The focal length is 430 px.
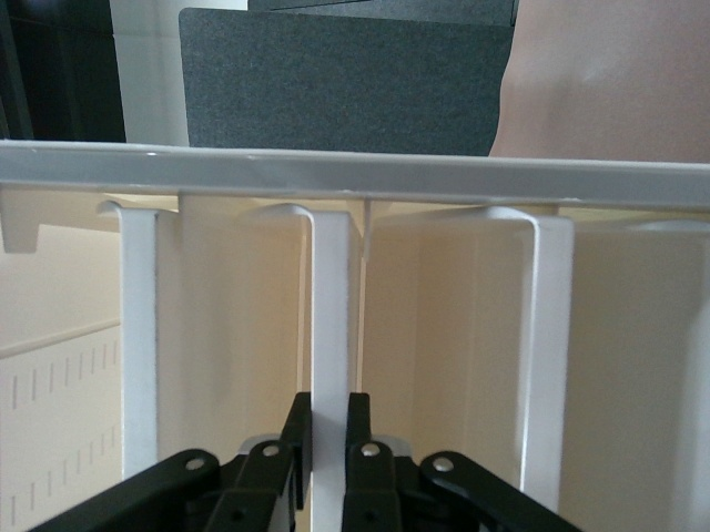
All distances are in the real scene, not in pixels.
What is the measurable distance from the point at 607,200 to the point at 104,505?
6.06 inches

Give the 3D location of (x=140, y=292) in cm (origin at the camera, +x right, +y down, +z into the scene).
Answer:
(-7.0, 0.7, 13.7)

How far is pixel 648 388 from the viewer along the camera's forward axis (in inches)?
6.86

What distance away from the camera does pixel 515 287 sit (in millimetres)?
171

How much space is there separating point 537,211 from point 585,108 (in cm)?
22.0

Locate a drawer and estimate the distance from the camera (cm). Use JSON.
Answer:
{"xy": [328, 367], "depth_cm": 14.6}

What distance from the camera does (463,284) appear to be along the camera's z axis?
0.749 feet

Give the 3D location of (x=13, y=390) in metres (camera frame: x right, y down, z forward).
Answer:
(-0.133, 0.046, 0.165)

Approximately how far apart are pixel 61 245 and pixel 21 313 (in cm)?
3.3

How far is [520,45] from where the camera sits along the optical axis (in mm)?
449

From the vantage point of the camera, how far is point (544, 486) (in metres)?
0.137

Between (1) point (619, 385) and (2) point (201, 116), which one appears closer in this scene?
(1) point (619, 385)

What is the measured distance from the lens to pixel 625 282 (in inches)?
6.73

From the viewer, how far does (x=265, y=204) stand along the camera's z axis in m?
0.170

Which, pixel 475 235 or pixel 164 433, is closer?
pixel 164 433

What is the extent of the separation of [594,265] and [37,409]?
0.237 m

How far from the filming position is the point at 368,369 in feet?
0.885

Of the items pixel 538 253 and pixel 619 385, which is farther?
pixel 619 385
